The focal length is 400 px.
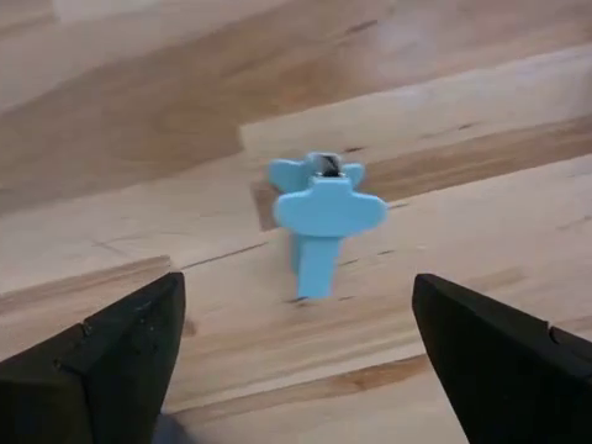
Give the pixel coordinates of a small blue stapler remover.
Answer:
[320,220]

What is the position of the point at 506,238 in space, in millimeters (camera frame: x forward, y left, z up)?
(186, -94, -8)

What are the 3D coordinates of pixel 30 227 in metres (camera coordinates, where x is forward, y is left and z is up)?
(0.146, 0.104, -0.002)

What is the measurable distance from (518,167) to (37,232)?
0.196 m

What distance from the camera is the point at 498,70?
0.503ft

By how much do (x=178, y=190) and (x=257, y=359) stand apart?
0.093 m

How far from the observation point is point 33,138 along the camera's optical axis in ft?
0.438

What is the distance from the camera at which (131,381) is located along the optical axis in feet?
0.227

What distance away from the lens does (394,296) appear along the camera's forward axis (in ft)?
0.623

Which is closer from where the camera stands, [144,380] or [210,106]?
[144,380]

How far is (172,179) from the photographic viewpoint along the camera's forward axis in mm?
149

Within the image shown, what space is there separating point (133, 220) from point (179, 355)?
7.2cm

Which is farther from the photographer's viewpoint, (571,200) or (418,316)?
(571,200)

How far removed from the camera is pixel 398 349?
20.5 cm

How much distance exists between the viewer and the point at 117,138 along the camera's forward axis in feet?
0.456

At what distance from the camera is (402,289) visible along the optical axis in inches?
7.44

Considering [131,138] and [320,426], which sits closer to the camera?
[131,138]
